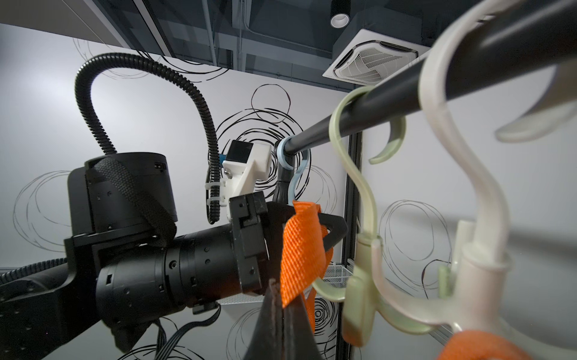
Is the surface at <427, 193> or is the surface at <129, 330> the farther one from the camera?
=> Of the pair the surface at <427, 193> and the surface at <129, 330>, the one farther out is the surface at <427, 193>.
Need depth of the surface at <440, 209> from the camera.
=> Seen from the camera, the surface at <440, 209> lies at a depth of 41 centimeters.
Tell me by how much the surface at <184, 179> is farther from the camera than the surface at <266, 277>.
=> The extra depth of the surface at <184, 179> over the surface at <266, 277> is 41 centimeters.
What's the range from the camera to the surface at <312, 197>?
=> The estimated depth of the surface at <312, 197> from the camera is 65 centimeters.
For this image, determine the depth of the surface at <193, 264>.
=> Along the camera's viewing axis, the surface at <193, 264> is 15 centimeters out.
Estimate, in the real 3D scene, the distance from the surface at <193, 264> to the surface at <266, 277>.
=> Measured point to point, the surface at <193, 264> and the surface at <266, 277> are 6 centimeters apart.
